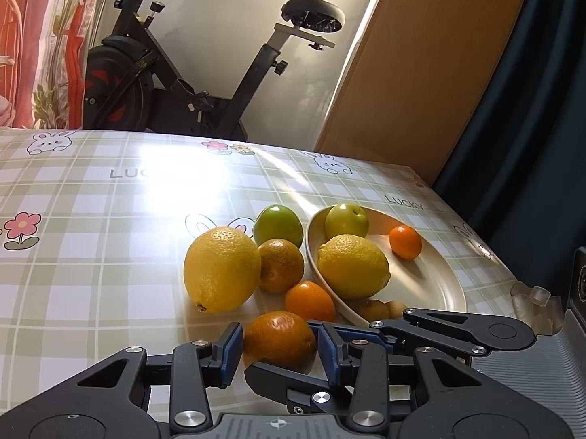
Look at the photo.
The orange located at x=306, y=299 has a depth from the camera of 21.5 centimetres.
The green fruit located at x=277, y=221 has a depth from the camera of 25.7 centimetres.
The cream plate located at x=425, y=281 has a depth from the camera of 32.0 centimetres.
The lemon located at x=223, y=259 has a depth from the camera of 18.9 centimetres.
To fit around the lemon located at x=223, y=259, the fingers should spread 5.2 centimetres.
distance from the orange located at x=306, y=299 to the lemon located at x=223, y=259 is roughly 6.7 centimetres
